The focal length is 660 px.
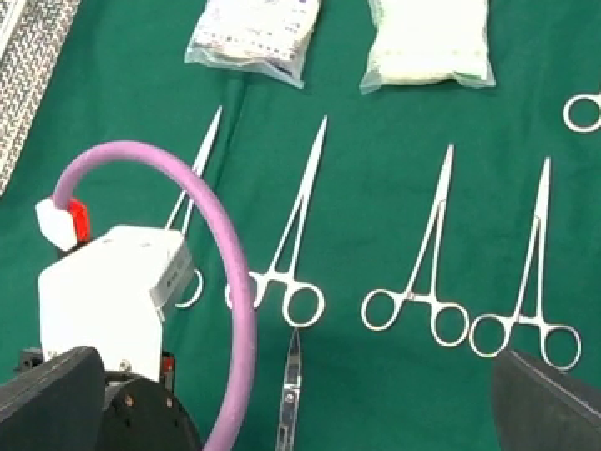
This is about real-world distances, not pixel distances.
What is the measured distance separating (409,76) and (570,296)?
0.186 meters

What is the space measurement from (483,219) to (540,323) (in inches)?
3.05

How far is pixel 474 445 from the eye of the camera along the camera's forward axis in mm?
394

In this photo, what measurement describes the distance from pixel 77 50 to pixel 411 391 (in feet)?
1.314

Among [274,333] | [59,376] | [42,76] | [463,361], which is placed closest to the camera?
[59,376]

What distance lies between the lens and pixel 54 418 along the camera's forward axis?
0.119 m

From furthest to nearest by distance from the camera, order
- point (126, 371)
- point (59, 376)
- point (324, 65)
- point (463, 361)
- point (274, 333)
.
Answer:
point (324, 65) > point (274, 333) > point (463, 361) > point (126, 371) > point (59, 376)

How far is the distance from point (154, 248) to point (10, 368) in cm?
26.4

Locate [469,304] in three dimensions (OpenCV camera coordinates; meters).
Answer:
(0.110, 0.052, 0.424)

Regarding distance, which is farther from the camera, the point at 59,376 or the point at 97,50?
the point at 97,50

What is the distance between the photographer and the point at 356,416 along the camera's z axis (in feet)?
1.369

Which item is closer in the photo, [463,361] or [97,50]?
[463,361]

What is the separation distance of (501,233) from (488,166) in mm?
48

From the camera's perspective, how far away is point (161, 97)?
1.760ft

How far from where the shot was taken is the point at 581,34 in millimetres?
466

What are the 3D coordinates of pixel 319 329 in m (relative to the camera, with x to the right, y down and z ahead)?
(0.013, 0.071, 0.442)

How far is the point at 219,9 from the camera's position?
0.507 m

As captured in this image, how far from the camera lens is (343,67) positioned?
0.504 m

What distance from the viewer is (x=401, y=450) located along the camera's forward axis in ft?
1.325

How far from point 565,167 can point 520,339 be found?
0.119 metres

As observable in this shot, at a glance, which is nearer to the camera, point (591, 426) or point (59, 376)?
point (591, 426)

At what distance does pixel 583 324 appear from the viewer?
1.319 ft

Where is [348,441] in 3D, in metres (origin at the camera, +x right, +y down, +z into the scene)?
(0.030, 0.139, 0.413)
